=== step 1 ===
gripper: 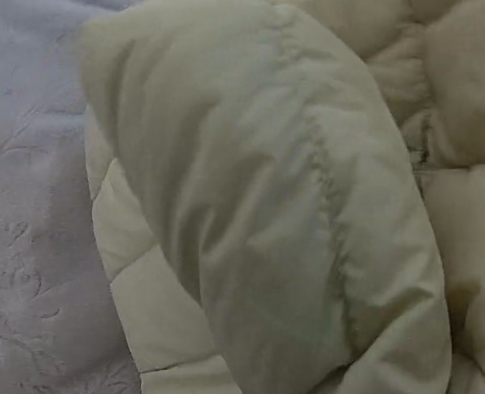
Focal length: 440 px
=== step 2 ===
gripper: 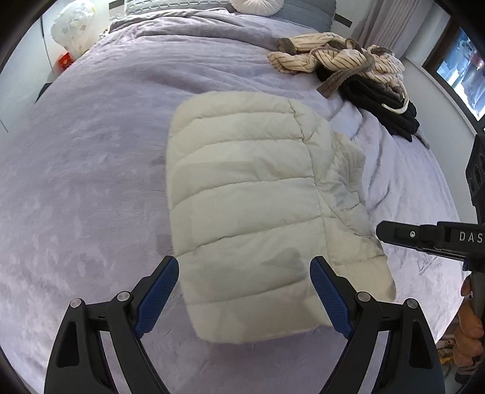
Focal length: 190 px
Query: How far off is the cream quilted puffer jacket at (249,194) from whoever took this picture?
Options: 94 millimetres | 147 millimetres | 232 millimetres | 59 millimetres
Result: 147 millimetres
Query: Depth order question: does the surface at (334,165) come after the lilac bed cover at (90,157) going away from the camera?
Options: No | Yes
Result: No
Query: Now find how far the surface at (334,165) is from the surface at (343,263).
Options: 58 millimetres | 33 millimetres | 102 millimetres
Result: 102 millimetres
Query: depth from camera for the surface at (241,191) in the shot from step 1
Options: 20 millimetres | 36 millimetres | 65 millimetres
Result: 65 millimetres
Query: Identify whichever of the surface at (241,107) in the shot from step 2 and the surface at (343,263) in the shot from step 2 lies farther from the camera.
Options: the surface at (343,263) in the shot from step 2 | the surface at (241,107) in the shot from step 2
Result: the surface at (241,107) in the shot from step 2
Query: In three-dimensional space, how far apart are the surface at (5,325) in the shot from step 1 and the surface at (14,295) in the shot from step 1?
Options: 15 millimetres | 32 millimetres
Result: 15 millimetres
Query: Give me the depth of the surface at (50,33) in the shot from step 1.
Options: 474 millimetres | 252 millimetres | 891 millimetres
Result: 252 millimetres
